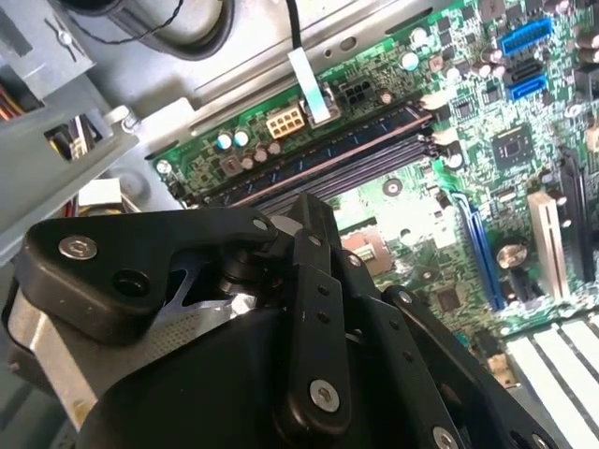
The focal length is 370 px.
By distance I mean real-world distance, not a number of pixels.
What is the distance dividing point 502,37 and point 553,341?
22.4 centimetres

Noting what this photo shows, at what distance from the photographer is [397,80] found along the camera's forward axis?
0.197m

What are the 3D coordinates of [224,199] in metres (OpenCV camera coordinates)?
(-0.042, -0.014, 0.209)

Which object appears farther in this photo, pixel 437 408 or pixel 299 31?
pixel 299 31

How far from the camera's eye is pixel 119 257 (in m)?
0.073

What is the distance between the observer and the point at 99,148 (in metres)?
0.185

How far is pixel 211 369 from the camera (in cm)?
6.6

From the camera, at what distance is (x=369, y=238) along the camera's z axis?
0.804ft

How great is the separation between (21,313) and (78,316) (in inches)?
0.54

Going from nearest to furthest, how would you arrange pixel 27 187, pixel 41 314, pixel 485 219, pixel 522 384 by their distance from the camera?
pixel 41 314 < pixel 27 187 < pixel 485 219 < pixel 522 384

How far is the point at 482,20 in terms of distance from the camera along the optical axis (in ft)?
0.596

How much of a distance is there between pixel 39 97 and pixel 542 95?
0.251m

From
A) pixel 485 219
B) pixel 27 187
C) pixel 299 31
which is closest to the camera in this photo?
pixel 27 187

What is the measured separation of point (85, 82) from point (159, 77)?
1.50 inches

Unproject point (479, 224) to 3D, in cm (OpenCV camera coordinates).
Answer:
(11.4, 0.1, 23.1)

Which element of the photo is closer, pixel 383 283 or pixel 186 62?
pixel 186 62

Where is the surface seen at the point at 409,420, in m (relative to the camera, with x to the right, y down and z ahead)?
(0.020, 0.035, 0.065)

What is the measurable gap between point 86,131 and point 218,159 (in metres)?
0.076

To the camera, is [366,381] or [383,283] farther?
[383,283]

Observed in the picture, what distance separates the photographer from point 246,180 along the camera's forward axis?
215mm

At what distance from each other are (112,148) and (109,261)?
0.472 ft

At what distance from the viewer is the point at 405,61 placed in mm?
184

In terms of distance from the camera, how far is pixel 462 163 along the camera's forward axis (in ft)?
0.725
